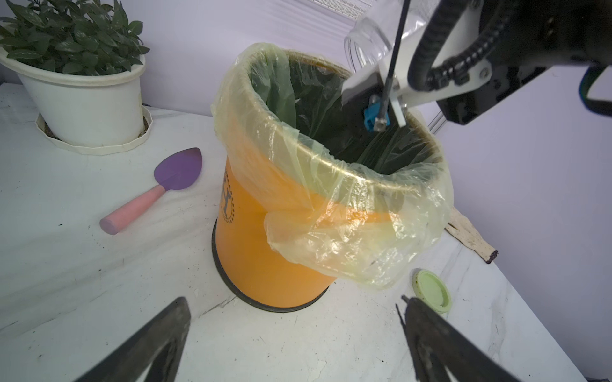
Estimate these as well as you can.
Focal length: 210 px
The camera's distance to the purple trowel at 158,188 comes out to 0.365 m.
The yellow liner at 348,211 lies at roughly 0.145 m from the camera.
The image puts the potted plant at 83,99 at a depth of 0.308 m.
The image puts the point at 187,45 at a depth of 0.465 m.
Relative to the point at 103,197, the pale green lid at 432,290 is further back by 0.111 m.
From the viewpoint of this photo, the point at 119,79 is 0.314 m away.
